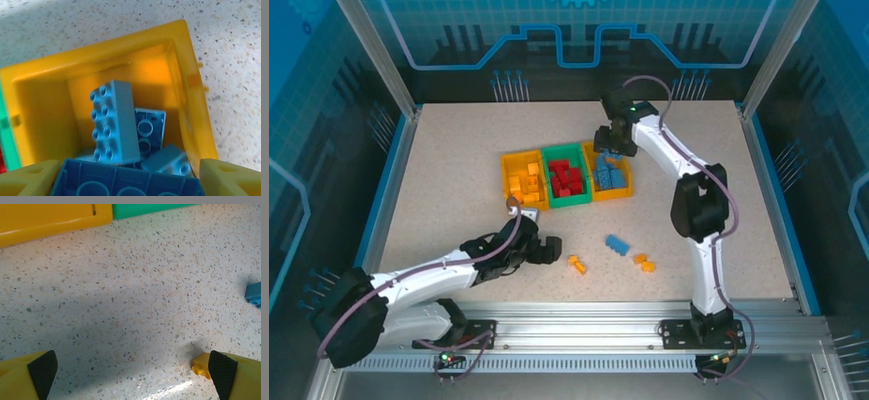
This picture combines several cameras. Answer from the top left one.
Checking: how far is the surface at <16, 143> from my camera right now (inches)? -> 5.2 in
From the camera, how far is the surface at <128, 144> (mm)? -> 158 mm
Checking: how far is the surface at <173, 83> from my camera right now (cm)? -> 18.8 cm
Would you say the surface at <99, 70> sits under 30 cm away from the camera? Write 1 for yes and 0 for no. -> 1
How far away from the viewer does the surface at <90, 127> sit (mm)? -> 205 mm
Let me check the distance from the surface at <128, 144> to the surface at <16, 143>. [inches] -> 3.0 in
